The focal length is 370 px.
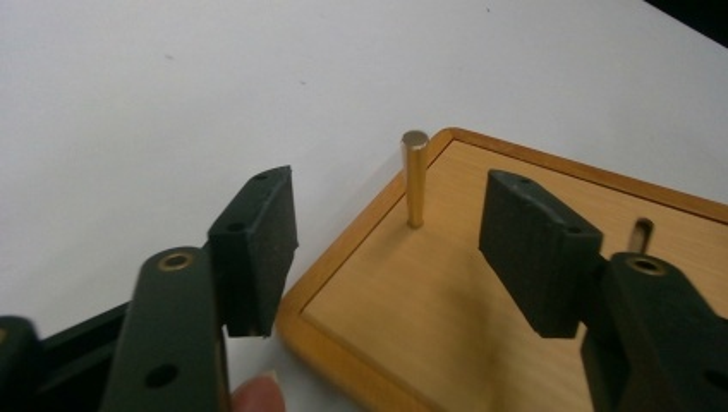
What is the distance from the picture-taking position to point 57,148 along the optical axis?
146mm

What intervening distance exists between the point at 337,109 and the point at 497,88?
4.11 inches

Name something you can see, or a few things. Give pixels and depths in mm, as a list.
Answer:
- brass pin (416,181): 103 mm

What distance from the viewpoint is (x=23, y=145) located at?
144 mm

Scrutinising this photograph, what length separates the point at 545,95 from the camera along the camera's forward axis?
0.772 ft

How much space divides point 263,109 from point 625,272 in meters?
0.159

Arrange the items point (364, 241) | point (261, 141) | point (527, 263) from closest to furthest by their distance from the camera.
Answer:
point (527, 263), point (364, 241), point (261, 141)

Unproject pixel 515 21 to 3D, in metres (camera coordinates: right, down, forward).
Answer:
(0.111, -0.135, 0.270)

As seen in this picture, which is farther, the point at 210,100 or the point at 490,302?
the point at 210,100

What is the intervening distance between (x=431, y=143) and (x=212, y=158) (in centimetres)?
10.4

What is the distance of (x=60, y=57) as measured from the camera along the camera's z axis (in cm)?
16.8

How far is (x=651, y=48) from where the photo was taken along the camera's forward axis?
298 mm

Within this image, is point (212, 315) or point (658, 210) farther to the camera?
point (658, 210)

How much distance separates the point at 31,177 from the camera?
139 mm

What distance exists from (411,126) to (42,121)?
0.162 m

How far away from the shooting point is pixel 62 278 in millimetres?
124

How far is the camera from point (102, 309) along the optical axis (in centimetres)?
12.2

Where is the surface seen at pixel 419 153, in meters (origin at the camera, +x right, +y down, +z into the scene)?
(0.014, -0.013, 0.094)
